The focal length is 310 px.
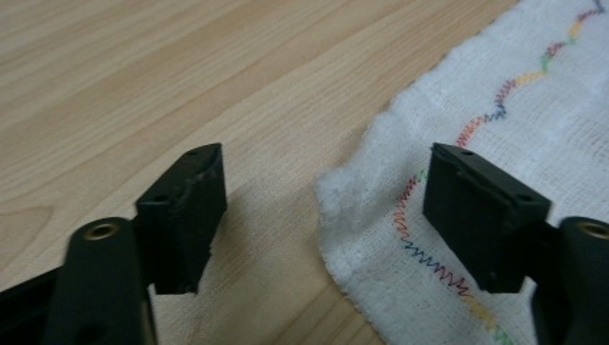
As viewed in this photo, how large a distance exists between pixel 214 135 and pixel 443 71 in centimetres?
10.1

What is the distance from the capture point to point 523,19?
15.4cm

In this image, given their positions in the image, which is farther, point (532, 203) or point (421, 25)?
point (421, 25)

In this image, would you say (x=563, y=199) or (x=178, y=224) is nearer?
(x=178, y=224)

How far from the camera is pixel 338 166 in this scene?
0.115 meters

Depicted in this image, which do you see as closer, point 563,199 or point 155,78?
point 563,199

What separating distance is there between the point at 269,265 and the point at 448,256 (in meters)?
0.054

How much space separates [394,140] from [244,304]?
69mm

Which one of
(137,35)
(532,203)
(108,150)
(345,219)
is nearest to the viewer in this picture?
(532,203)

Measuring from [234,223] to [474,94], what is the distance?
111 millimetres

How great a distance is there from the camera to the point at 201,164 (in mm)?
80

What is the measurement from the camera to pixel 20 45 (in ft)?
0.443

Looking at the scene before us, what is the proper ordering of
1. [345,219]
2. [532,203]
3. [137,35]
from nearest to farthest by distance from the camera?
[532,203] < [345,219] < [137,35]

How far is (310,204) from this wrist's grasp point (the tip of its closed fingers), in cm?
1.6

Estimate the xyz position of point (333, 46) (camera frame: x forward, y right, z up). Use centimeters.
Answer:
(14.1, 1.3, 5.7)

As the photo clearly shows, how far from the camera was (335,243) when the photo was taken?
0.093 meters

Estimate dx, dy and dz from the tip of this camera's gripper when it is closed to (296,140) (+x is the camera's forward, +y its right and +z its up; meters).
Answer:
(0.012, -0.008, 0.008)

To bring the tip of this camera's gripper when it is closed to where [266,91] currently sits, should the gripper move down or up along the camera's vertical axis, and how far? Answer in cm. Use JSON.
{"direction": "up", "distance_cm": 2.9}

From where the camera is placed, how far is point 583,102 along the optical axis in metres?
0.132

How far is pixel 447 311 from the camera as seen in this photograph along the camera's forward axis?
8.3cm

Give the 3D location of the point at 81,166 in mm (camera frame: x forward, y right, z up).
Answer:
(112, -81, 2)

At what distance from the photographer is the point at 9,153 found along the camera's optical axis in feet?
0.370

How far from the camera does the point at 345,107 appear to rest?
12.7 centimetres

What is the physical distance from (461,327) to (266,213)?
66 mm

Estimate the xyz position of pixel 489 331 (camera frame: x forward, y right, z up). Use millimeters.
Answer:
(80, 48, -41)

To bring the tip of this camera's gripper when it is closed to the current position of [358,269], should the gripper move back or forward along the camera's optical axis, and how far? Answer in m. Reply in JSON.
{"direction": "back", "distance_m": 0.019}

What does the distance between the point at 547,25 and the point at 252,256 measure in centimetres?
17.8
